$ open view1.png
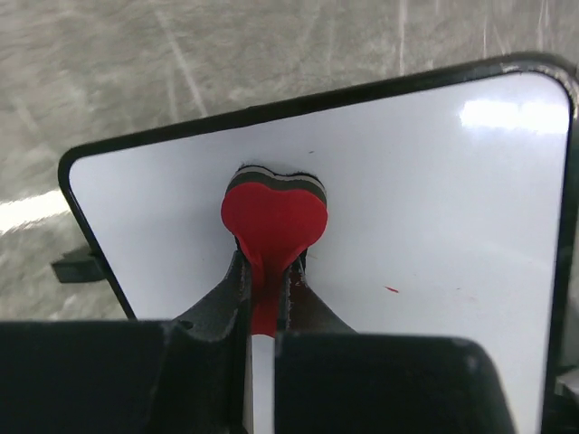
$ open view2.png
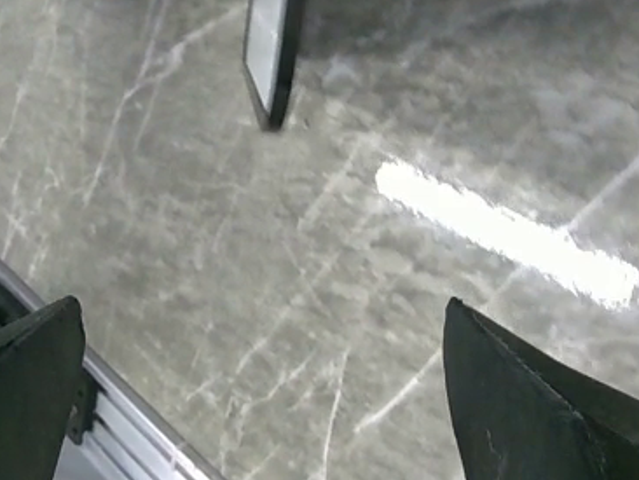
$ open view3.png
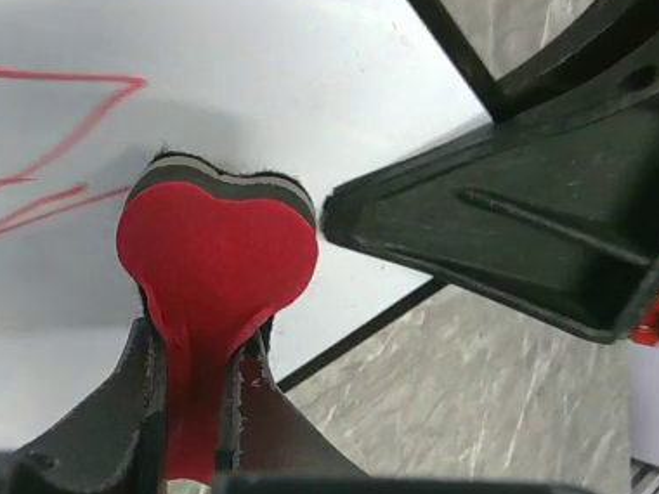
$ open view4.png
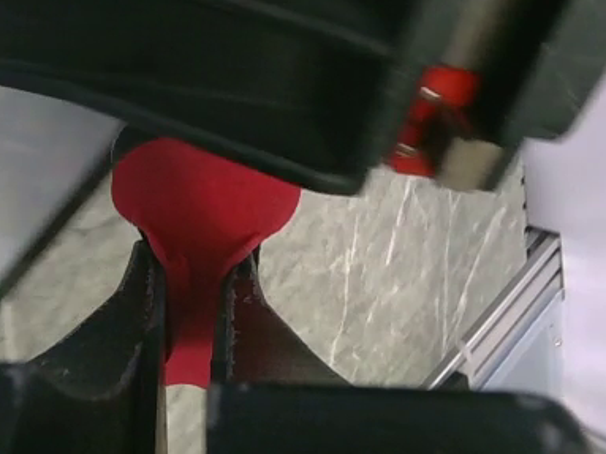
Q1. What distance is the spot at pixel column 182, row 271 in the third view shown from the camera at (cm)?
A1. ~12.2 cm

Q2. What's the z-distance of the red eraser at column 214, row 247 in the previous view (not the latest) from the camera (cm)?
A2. ~12.2 cm

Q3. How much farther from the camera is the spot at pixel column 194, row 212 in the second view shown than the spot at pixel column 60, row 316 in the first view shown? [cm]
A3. 23.3 cm

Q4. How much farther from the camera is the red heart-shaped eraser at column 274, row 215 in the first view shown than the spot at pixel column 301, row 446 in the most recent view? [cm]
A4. 7.9 cm

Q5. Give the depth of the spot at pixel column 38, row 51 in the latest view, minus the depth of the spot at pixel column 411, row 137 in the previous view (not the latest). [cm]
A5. -8.8 cm

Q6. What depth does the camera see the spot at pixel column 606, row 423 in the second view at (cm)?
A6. ~8.4 cm

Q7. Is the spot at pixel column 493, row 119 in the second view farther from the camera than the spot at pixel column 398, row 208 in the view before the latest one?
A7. yes

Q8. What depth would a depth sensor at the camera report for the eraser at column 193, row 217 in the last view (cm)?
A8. ~12.2 cm

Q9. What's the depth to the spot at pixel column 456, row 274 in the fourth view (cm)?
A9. ~54.2 cm

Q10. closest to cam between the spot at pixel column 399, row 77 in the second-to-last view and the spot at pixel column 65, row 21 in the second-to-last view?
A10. the spot at pixel column 65, row 21 in the second-to-last view

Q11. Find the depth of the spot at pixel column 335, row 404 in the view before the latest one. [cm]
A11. ~38.1 cm

